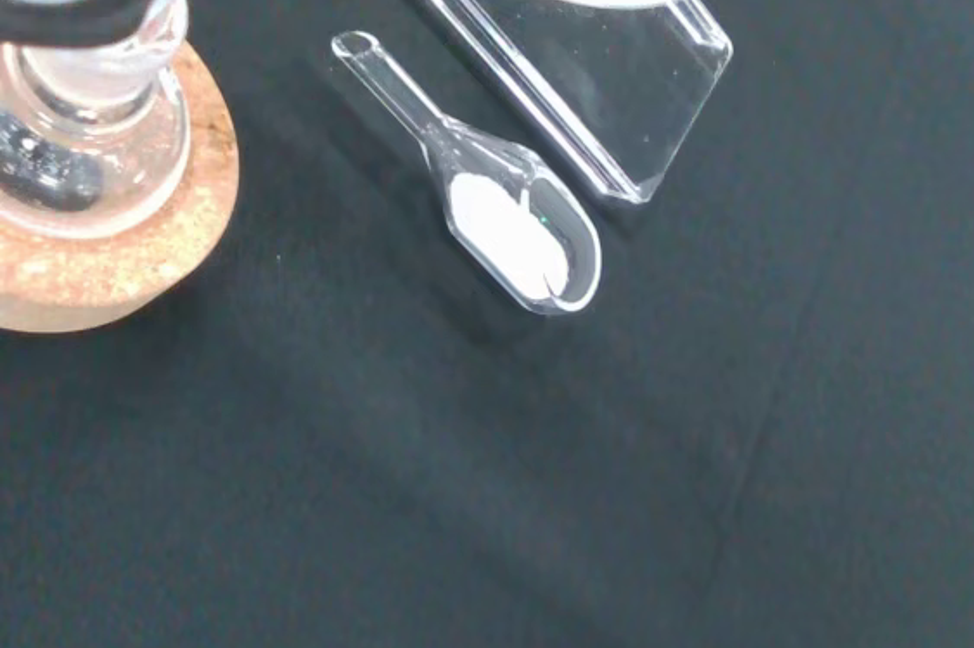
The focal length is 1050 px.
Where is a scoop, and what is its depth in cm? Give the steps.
Pixel: (512, 215)
Edge pixels: (345, 33), (591, 298)
Apparent size = √((591 − 345)² + (298 − 33)²) = 362 px
Actual size ≈ 10.7 cm
Depth = focal length × actual size ÷ apparent size = 1050 × 10.7 ÷ 362 = 31.0 cm
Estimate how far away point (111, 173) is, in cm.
22.8
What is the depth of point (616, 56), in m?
0.38
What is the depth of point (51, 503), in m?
0.24
